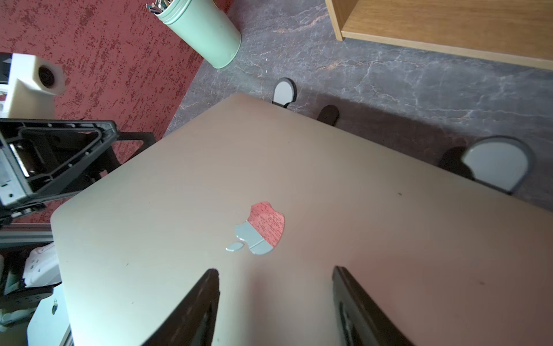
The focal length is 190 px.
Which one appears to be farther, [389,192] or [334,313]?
[389,192]

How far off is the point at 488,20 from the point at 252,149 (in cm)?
30.9

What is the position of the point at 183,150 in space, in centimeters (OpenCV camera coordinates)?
(-8.6, -1.8, 18.7)

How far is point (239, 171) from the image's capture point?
0.155m

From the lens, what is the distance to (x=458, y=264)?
92 mm

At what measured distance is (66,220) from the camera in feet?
0.528

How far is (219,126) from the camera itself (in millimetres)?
200

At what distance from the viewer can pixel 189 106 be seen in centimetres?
54.3

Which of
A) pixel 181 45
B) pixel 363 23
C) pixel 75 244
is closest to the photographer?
pixel 75 244

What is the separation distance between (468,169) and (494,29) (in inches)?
8.39

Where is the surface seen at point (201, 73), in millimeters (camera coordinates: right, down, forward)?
(-204, -255, 552)

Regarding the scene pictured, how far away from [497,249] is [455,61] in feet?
0.847

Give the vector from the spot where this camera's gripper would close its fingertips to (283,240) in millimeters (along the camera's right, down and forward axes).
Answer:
(5, -12, 18)

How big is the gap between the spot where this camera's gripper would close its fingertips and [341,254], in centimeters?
3.7

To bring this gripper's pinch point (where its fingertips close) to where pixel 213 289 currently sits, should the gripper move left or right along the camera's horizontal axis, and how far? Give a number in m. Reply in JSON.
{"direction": "left", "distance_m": 0.028}

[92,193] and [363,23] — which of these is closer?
[92,193]

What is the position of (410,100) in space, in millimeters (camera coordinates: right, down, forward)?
(187, -87, 263)

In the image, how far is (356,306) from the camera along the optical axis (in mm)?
71

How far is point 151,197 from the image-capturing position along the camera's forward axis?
6.15 inches

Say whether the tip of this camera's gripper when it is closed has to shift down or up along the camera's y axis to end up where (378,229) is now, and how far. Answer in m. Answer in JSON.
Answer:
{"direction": "up", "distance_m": 0.020}

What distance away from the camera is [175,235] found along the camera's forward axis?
0.423 ft

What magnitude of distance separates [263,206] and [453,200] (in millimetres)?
113

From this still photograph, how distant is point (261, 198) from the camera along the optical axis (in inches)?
5.30

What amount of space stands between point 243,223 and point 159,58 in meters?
0.610

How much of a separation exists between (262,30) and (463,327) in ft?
1.762

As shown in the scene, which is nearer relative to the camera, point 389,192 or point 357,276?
point 357,276

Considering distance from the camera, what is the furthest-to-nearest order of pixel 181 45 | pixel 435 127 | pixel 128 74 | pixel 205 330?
pixel 181 45, pixel 128 74, pixel 435 127, pixel 205 330
